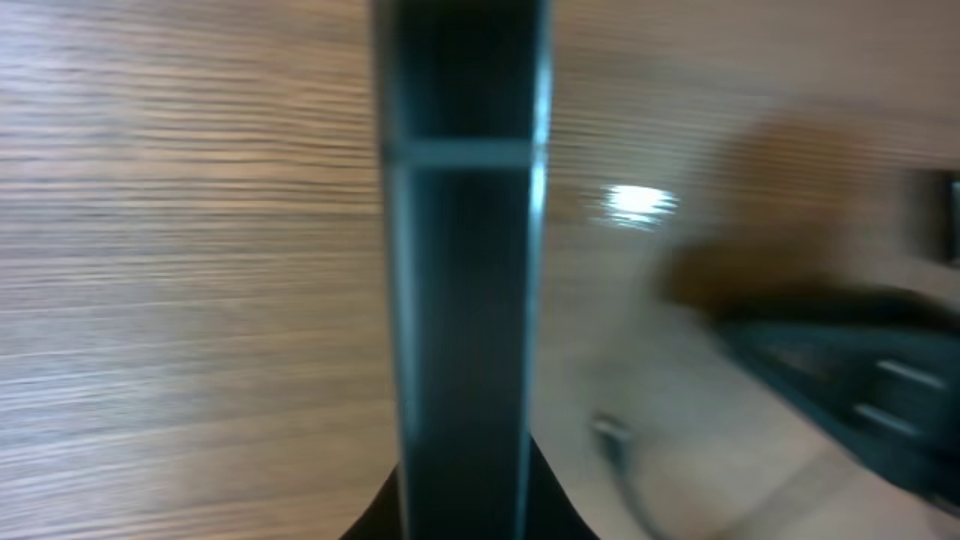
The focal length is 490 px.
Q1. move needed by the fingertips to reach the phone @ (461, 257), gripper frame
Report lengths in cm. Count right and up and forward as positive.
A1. [-0.1, 5.2, -2.7]

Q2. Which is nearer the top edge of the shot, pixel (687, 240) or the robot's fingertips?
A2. pixel (687, 240)

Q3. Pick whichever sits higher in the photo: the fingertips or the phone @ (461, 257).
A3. the phone @ (461, 257)

